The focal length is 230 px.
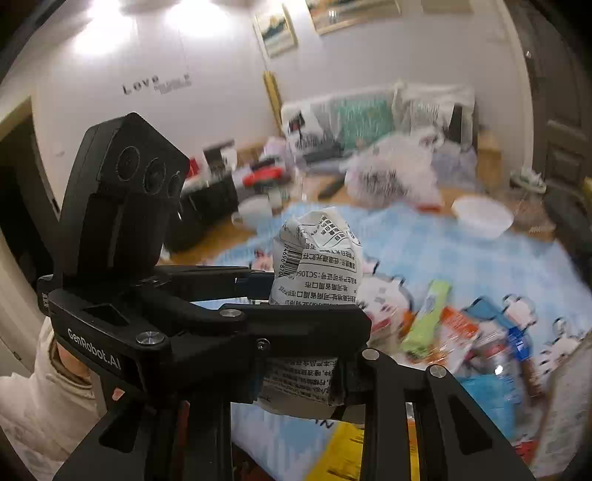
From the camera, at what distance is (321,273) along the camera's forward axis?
9.4 centimetres

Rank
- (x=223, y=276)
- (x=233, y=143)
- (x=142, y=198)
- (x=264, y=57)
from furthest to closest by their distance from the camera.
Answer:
(x=264, y=57)
(x=233, y=143)
(x=223, y=276)
(x=142, y=198)

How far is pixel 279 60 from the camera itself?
1804 millimetres

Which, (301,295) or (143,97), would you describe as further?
(143,97)

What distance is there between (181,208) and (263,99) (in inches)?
80.73

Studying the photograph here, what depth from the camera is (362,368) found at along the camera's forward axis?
0.07m

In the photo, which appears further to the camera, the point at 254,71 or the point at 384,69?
the point at 254,71

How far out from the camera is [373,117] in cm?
139.7

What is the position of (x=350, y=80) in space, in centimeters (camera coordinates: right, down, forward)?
(45.0, -133.5, 152.2)

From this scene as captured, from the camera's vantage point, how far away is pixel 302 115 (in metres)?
1.86

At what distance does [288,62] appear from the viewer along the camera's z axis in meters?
1.76

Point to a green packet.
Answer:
[426, 315]

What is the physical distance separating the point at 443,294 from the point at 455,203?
10.11 inches

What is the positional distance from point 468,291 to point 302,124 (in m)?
1.98

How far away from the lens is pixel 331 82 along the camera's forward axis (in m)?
1.64

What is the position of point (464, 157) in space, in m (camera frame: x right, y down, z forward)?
(0.982, -0.500, 1.006)

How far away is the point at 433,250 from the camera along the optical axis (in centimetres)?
35.1

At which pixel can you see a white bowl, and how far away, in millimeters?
(481, 218), 365 millimeters

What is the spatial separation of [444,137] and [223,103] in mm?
1818
